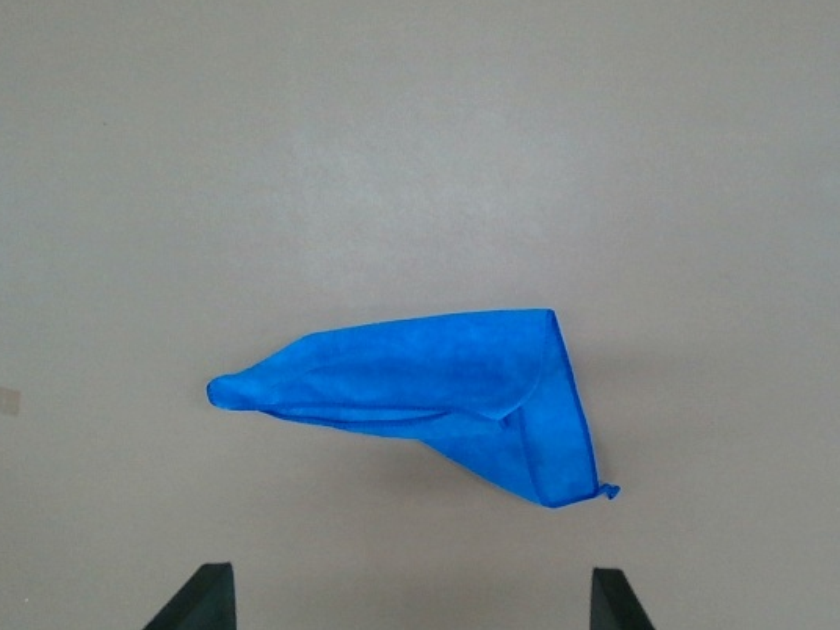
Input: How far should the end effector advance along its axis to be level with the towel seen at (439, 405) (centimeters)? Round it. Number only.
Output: 37
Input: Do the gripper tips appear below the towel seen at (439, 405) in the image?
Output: yes
